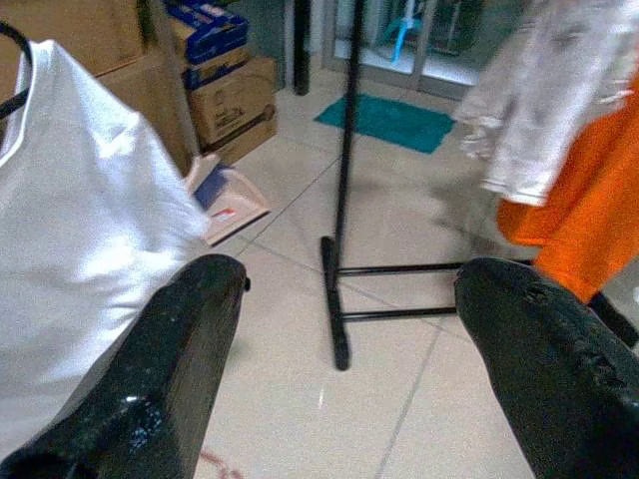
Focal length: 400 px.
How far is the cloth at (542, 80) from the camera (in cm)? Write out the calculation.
Actual span ≈ 17.8 cm
Endpoints: (500, 51), (595, 117)
Span in pixels = sqrt((595 - 500)^2 + (117 - 51)^2) = 116 px
Distance = focal length * actual span / span in pixels = 400 * 17.8 / 116 = 61.4 cm
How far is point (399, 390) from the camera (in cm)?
81.9
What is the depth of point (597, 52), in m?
0.55
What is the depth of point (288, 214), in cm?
121.8
